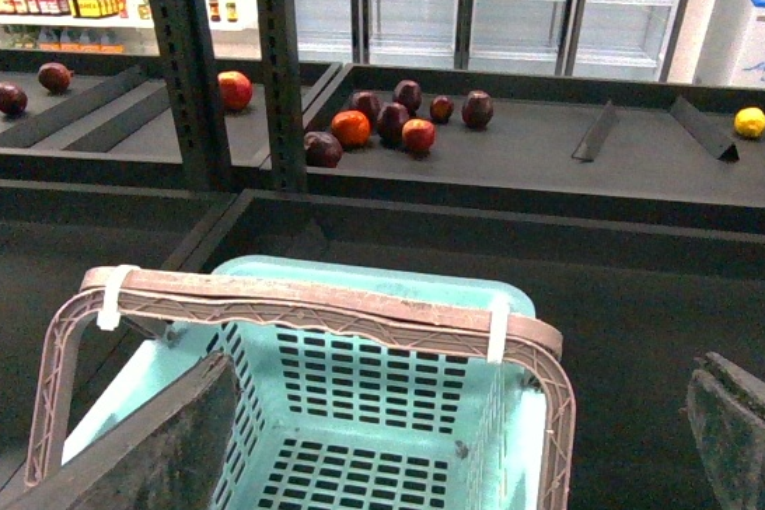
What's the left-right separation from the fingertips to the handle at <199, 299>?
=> 117 millimeters to the left
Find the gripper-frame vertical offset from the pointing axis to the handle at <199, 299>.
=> 97 millimeters down
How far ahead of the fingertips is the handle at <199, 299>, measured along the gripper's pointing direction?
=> 161 millimeters
